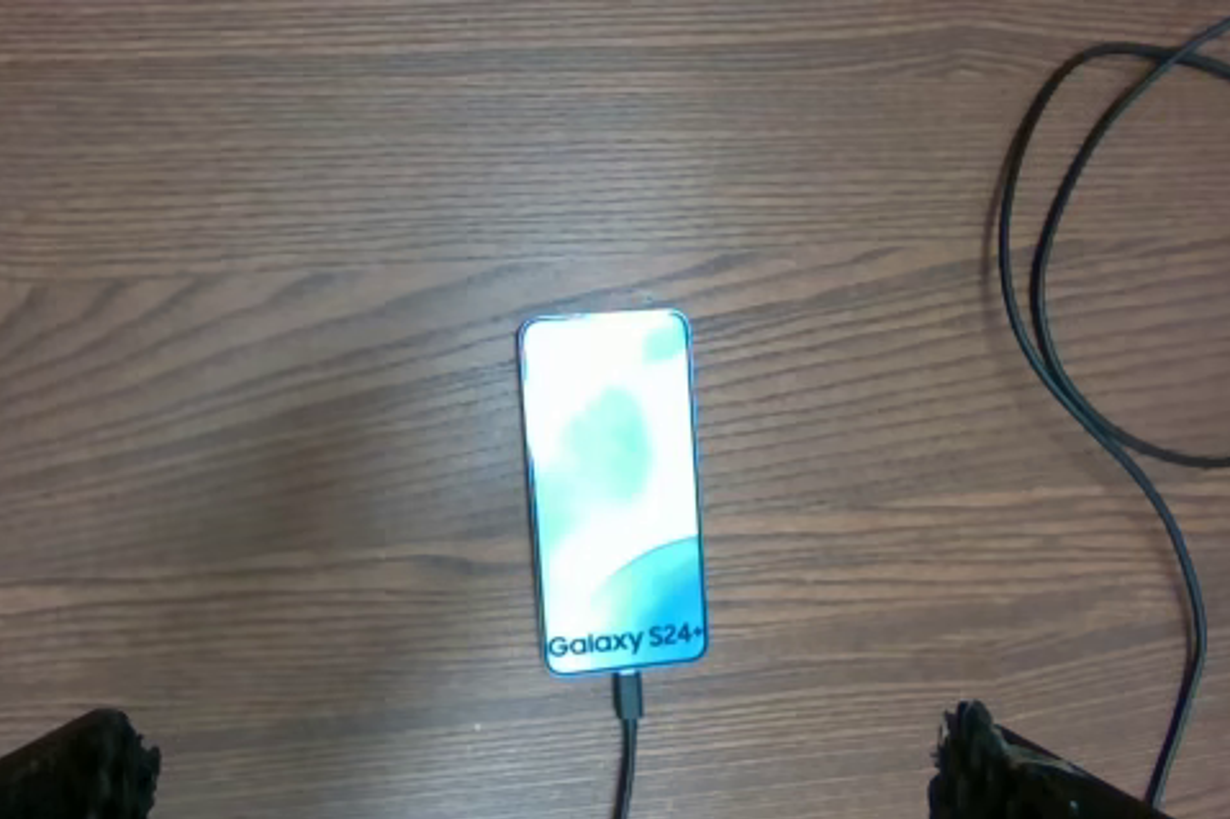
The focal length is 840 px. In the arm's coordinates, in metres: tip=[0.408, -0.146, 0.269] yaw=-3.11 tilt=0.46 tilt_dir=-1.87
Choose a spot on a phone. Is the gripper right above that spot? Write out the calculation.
Phone: at (609, 419)
Going straight down, the gripper lands at: (447, 525)
Offset right in the picture ≈ 0.070 m
Offset up in the picture ≈ 0.048 m
Picture right, in the arm's axes = (cos(yaw), sin(yaw)) = (cos(-3.11), sin(-3.11)) = (-1.000, -0.032)
Picture up, in the arm's axes = (-sin(yaw), cos(yaw)) = (0.032, -1.000)
Move = offset right × picture right + offset up × picture up = 0.070 × (-1.000, -0.032) + 0.048 × (0.032, -1.000) = (-0.068, -0.050) m
Goal = tip + move = (0.408, -0.146) + (-0.068, -0.050) = (0.340, -0.196) m
Distance to move = √((-0.068)² + (-0.050)²) = 0.084 m
Lined up (within 0.02 m)? 0.084 ≥ 0.02, so no
